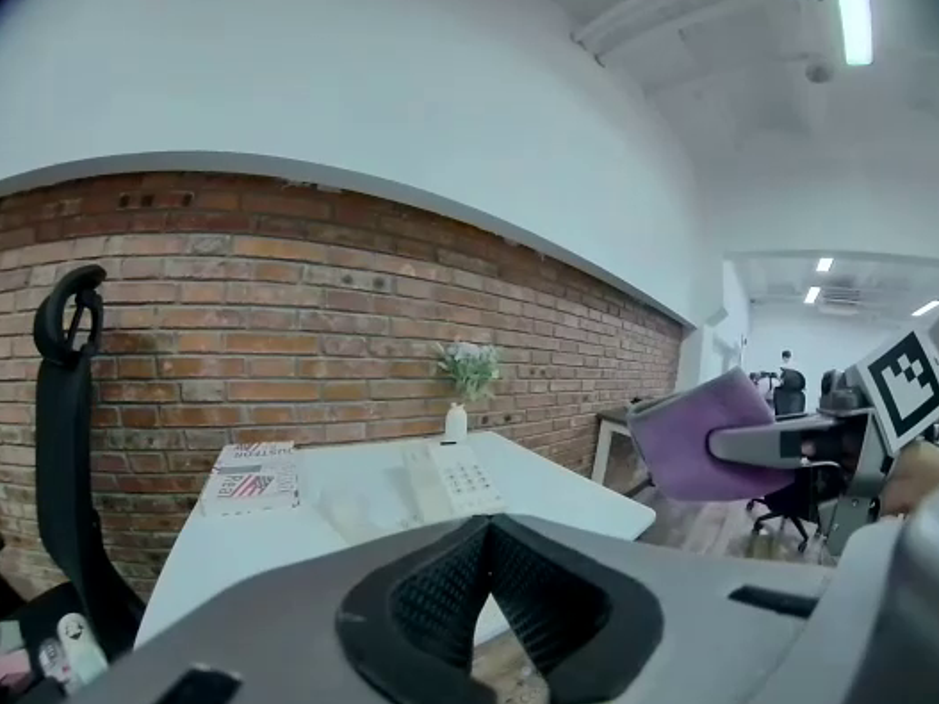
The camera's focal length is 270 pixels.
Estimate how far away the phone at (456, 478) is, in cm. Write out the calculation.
True size ≈ 14.8 cm
Opposite edges: (412, 486), (488, 473)
Size in the image = √((488 − 412)² + (486 − 473)²) = 77 px
Distance from the camera = focal length × true size ÷ size in the image = 270 × 14.8 ÷ 77 = 51.9 cm
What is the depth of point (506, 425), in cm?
102.3
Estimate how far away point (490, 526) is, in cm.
9.9
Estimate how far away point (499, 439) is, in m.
0.871
